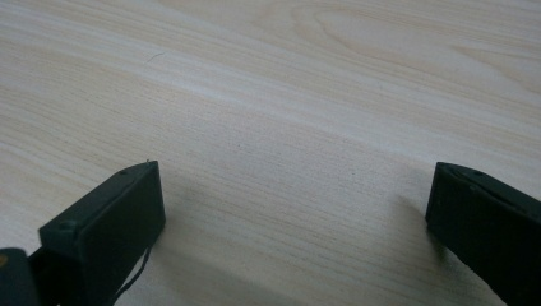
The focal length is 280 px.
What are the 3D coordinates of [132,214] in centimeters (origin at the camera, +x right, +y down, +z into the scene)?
(-3.4, 1.5, 6.8)

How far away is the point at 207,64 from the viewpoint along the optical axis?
13.1 centimetres

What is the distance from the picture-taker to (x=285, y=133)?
114 mm

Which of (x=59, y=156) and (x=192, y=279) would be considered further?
(x=59, y=156)

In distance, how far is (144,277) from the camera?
0.089 m

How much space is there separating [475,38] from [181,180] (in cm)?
15.8

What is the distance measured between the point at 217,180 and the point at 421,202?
0.076 meters

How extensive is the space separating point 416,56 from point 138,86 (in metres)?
0.132

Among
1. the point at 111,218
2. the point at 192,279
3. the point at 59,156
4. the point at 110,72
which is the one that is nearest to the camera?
the point at 111,218

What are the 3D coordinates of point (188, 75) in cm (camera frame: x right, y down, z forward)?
(-3.8, -3.6, 12.8)

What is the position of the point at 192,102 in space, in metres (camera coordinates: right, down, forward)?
(-0.034, -0.022, 0.121)

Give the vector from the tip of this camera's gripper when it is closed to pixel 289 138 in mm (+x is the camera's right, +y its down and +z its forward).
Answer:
(-1, -12, 1)

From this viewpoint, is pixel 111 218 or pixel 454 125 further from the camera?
pixel 454 125

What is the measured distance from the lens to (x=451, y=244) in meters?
0.076

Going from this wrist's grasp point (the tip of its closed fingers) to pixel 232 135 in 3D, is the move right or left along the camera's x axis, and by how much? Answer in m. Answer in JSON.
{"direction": "left", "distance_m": 0.024}

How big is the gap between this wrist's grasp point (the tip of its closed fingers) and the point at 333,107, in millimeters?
33

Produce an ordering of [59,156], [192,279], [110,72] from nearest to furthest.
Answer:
1. [192,279]
2. [59,156]
3. [110,72]

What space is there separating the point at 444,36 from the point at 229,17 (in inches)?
4.41

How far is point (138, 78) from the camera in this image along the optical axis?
5.01 inches

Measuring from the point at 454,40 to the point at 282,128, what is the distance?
4.06 inches

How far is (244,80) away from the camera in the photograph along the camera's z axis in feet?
0.415

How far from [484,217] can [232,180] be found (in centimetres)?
7.6

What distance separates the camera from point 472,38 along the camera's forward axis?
140mm

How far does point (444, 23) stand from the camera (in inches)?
5.72

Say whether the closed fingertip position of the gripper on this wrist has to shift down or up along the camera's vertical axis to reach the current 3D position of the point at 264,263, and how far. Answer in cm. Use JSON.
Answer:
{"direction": "down", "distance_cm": 3.0}

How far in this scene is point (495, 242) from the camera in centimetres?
6.3
